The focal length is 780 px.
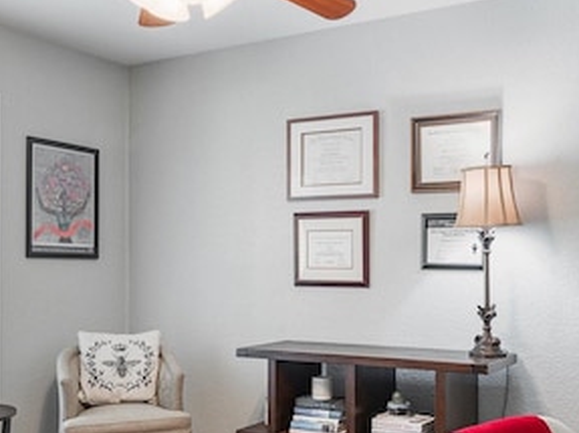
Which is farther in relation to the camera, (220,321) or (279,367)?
(220,321)

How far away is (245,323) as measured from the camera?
177 inches

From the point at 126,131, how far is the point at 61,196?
0.70 metres

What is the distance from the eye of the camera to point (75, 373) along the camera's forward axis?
4.17 metres

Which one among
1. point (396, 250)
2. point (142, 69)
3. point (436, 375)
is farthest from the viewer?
point (142, 69)

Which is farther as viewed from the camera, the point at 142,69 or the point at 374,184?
the point at 142,69

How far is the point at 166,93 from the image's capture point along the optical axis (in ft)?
16.2

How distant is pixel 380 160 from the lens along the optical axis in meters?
4.09

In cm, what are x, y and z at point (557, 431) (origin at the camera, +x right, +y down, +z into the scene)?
(80, 64, 225)

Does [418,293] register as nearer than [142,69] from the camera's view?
Yes

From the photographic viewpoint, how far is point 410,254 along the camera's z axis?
3959mm

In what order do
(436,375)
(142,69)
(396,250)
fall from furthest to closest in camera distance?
1. (142,69)
2. (396,250)
3. (436,375)

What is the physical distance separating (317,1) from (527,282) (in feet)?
5.51

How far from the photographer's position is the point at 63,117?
4.66 meters

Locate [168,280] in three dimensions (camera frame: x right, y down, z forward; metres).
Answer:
(-0.74, 0.40, 4.83)

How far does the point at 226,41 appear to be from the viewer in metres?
4.54

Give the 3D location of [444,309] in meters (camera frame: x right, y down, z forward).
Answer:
(0.77, 0.46, 3.82)

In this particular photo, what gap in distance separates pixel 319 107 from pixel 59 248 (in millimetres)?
1692

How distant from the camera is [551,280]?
11.7 ft

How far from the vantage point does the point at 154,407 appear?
4107mm

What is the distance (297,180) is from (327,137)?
0.29 m

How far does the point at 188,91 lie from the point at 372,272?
1.64m

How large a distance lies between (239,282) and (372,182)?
3.35ft
